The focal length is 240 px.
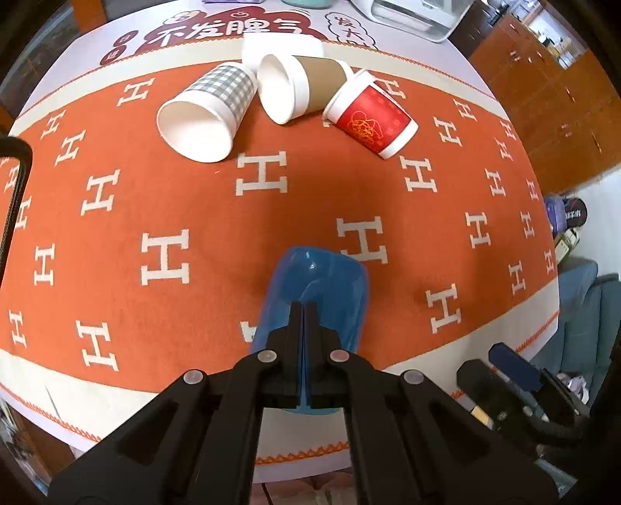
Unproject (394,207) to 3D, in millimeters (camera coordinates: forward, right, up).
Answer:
(232, 92, 39)

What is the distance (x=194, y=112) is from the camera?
0.16 meters

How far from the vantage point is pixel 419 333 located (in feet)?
0.68

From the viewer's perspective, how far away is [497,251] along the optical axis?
255mm

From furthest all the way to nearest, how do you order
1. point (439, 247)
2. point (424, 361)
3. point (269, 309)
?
point (439, 247)
point (424, 361)
point (269, 309)

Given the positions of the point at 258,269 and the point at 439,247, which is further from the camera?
the point at 439,247

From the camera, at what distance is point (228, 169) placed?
0.21 m

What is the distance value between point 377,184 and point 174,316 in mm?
228

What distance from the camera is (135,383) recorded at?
14.8cm

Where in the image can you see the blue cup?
(316, 295)

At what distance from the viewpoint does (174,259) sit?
0.597ft

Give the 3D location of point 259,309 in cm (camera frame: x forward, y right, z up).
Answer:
(18.7, -3.6, -5.2)

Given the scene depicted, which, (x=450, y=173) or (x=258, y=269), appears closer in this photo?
(x=258, y=269)

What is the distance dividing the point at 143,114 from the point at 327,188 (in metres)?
0.23

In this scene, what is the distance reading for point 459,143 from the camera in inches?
11.22

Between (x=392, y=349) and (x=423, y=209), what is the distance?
0.498 feet

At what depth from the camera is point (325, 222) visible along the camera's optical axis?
8.44 inches

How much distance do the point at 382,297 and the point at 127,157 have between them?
296mm
